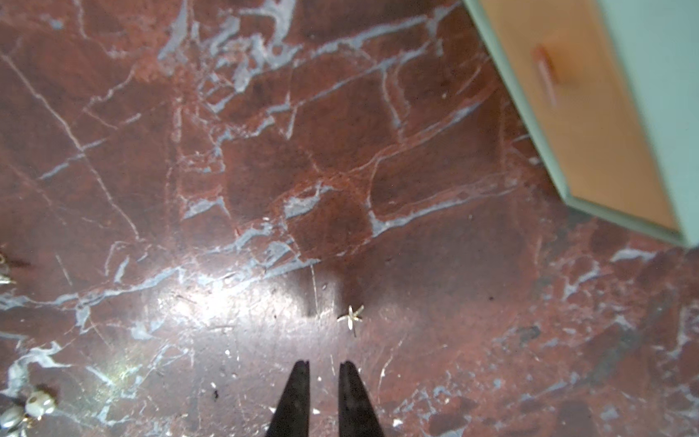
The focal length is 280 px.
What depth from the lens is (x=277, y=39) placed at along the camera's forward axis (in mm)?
80

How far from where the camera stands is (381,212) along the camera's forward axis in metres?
0.100

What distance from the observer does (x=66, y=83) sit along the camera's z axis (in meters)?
0.078

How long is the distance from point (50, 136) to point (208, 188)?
5.3 cm

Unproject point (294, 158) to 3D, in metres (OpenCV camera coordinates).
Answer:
(-0.019, -0.018, 0.091)

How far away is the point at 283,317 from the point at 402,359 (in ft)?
0.173

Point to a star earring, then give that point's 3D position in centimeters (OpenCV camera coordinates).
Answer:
(350, 317), at (0.0, 3.6, 11.3)

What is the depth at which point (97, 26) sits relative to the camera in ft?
0.243

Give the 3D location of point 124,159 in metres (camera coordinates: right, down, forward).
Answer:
(-0.076, -0.018, 0.086)

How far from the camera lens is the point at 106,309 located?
0.103 meters

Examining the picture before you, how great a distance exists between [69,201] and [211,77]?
0.067 m

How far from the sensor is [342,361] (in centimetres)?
11.9

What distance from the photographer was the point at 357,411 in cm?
7.2

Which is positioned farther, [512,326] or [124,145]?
[512,326]

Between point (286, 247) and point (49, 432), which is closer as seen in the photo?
point (286, 247)

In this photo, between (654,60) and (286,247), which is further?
(286,247)

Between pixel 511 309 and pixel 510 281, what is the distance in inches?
0.48

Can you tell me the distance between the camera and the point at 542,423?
5.44 inches
